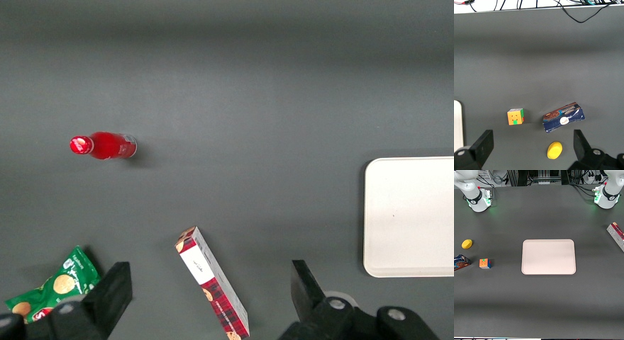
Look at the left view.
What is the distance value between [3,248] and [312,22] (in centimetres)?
84.8

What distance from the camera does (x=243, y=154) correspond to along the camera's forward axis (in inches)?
23.49

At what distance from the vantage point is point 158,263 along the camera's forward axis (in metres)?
0.625

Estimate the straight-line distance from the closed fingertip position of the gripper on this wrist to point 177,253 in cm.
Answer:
48.7

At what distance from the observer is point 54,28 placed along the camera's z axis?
58.0 centimetres

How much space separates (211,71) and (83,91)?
28.0 cm

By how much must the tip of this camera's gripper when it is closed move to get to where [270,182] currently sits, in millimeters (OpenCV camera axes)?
(103, -33, 438)

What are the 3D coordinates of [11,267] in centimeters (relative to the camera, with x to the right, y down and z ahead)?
(-50.2, 21.7, 63.3)

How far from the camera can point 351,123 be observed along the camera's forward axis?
0.585 metres

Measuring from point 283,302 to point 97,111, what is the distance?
0.595m

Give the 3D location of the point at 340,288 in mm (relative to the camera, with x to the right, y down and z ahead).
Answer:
(251, 261, 619)

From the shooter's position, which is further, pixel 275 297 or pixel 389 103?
pixel 275 297

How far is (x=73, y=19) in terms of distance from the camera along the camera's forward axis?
0.577 metres

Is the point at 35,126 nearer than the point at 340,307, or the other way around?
the point at 340,307

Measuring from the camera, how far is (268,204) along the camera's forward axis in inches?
23.85

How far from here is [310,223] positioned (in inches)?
23.90

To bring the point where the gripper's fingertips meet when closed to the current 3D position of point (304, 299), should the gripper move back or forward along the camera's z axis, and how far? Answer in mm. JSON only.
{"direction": "back", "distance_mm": 46}

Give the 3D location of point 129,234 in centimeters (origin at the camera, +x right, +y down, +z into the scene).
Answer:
(-22.5, 13.8, 62.0)

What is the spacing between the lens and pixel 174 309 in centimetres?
63.5

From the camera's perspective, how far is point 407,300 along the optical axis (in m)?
0.618

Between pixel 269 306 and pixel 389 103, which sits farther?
pixel 269 306

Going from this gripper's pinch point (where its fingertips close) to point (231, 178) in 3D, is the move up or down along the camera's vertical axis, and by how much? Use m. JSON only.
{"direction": "up", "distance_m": 0.043}

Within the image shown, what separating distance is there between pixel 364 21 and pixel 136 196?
2.004 ft

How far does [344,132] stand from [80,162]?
581 mm

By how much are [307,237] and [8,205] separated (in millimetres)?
676
